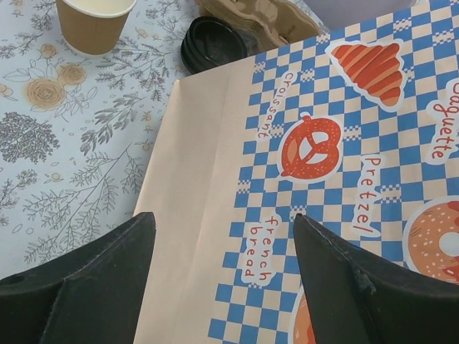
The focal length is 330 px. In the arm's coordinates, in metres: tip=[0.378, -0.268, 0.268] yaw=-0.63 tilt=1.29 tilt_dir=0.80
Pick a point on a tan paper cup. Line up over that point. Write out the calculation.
Tan paper cup: at (88, 31)
Where the gripper would land: (127, 273)
Offset right in the image ≈ -0.082 m
Offset up in the image ≈ 0.245 m
Image right, in the arm's axes = (cos(yaw), sin(yaw)) = (cos(-0.63), sin(-0.63)) = (0.808, -0.589)
Image up, in the arm's axes = (-sin(yaw), cos(yaw)) = (0.589, 0.808)
Move = offset right * image right + offset up * image up = -0.082 * (0.808, -0.589) + 0.245 * (0.589, 0.808) = (0.078, 0.246) m
Goal = tip + move = (0.378, -0.268) + (0.078, 0.246) = (0.456, -0.022) m
Length of the move = sqrt(0.078^2 + 0.246^2) = 0.258 m
Lined up before moving (within 0.02 m)? 0.258 >= 0.02, so no
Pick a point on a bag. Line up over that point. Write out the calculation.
Bag: at (362, 128)
Where the gripper would land: (127, 273)
Offset right in the image ≈ 0.118 m
Offset up in the image ≈ 0.087 m
Image right, in the arm's axes = (cos(yaw), sin(yaw)) = (cos(-0.63), sin(-0.63)) = (0.808, -0.589)
Image up, in the arm's axes = (-sin(yaw), cos(yaw)) = (0.589, 0.808)
Move = offset right * image right + offset up * image up = 0.118 * (0.808, -0.589) + 0.087 * (0.589, 0.808) = (0.147, 0.001) m
Goal = tip + move = (0.378, -0.268) + (0.147, 0.001) = (0.525, -0.267) m
Length of the move = sqrt(0.147^2 + 0.001^2) = 0.147 m
Lined up before moving (within 0.02 m)? 0.147 >= 0.02, so no
